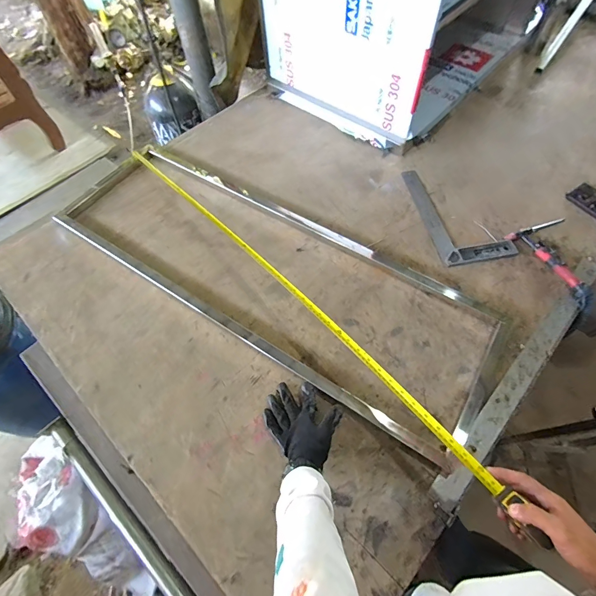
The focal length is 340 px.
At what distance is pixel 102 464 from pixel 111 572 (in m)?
0.702

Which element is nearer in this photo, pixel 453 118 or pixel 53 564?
pixel 453 118

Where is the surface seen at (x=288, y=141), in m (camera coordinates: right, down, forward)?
(-0.031, -0.503, 1.106)

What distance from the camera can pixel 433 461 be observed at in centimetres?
63.0

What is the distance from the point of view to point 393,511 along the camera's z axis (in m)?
0.611

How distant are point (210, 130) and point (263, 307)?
0.708 m

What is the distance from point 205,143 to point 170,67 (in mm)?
408

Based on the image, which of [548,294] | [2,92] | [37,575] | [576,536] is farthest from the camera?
[2,92]

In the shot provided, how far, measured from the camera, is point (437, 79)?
1.197 m

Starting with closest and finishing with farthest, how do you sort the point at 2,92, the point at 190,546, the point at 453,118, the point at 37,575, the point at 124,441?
the point at 190,546, the point at 124,441, the point at 453,118, the point at 37,575, the point at 2,92

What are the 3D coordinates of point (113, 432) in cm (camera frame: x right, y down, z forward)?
(-36.9, 27.0, 69.1)

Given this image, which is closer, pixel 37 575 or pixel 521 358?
pixel 521 358

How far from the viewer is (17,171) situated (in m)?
1.669

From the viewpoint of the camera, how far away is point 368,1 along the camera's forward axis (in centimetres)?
82.1

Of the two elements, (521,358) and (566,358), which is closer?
(521,358)

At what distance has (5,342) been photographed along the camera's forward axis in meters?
1.283

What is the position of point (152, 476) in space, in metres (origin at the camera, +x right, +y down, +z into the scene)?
(-0.275, 0.336, 0.651)

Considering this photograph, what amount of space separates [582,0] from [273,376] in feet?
6.662

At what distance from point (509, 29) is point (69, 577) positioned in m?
2.778

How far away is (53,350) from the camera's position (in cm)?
77.9

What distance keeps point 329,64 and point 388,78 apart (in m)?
0.204

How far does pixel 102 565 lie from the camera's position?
1078mm

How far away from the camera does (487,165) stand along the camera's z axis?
1.039 meters
